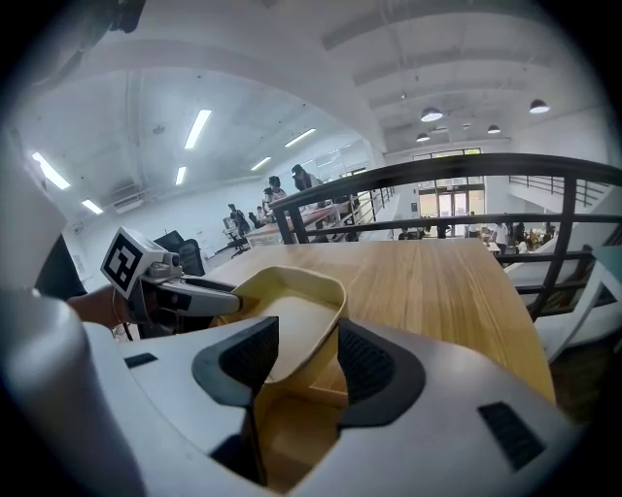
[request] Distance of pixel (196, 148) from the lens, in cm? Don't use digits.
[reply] three hundred twenty-one centimetres
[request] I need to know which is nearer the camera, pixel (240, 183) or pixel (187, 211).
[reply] pixel (187, 211)
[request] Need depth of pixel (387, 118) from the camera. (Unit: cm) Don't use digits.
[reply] four hundred eight centimetres
